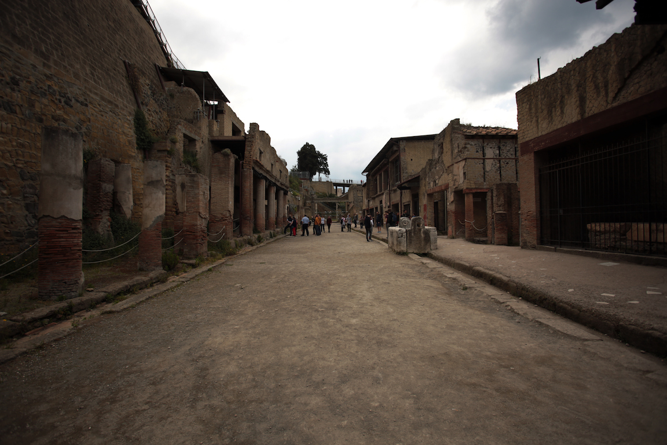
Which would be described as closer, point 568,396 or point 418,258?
point 568,396

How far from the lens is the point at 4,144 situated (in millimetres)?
7090

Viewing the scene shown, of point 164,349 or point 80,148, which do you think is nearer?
point 164,349

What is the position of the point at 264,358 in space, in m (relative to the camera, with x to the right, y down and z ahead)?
(-0.60, 1.19, 2.70)

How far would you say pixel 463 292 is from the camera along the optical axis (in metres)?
5.11

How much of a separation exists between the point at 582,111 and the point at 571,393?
7.60m

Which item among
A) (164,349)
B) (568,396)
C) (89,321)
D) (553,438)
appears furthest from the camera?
(89,321)

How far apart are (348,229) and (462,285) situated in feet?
73.8

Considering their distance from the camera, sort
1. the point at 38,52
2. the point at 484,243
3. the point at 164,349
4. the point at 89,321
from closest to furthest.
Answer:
1. the point at 164,349
2. the point at 89,321
3. the point at 38,52
4. the point at 484,243

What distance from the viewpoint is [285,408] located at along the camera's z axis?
6.52 feet

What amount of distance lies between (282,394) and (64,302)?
4016mm

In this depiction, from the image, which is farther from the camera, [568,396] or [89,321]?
[89,321]

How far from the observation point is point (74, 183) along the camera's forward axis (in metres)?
4.82

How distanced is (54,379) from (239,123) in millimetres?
23129

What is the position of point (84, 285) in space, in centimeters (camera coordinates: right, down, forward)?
(-403, 102, 496)

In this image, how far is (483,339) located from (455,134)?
494 inches

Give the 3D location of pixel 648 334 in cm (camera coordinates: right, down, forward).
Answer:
(281, 100, 274)

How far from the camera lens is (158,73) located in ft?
51.3

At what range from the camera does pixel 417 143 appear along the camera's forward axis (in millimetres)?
24359

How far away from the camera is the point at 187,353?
2861mm

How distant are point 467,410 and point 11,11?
487 inches

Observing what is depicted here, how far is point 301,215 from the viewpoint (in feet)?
128

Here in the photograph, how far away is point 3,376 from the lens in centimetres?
255
